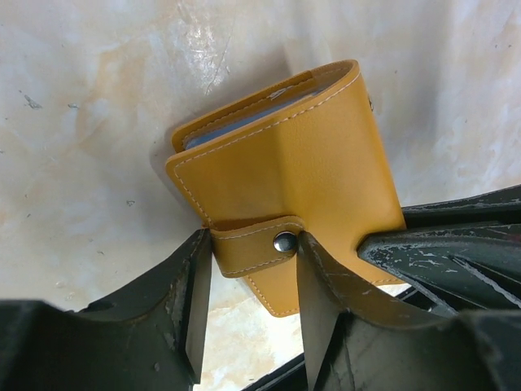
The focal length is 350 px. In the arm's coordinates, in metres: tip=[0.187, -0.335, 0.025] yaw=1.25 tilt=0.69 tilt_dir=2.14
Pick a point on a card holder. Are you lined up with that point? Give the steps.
Card holder: pixel (278, 171)
Going straight down, the gripper lands at: (252, 241)
Offset right in the picture ≈ 0.001 m
Offset up in the picture ≈ 0.035 m
Picture right, in the arm's axes = (cos(yaw), sin(yaw)) = (cos(1.25), sin(1.25)) = (0.315, 0.949)
Picture up, in the arm's axes = (-sin(yaw), cos(yaw)) = (-0.949, 0.315)
Move = offset right * picture right + offset up * picture up = 0.001 * (0.315, 0.949) + 0.035 * (-0.949, 0.315) = (-0.033, 0.012) m
New position = tip + move = (0.187, -0.335) + (-0.033, 0.012) = (0.154, -0.323) m
Distance to move = sqrt((-0.033)^2 + 0.012^2) = 0.035 m
Lined up (within 0.02 m)? 0.035 >= 0.02, so no
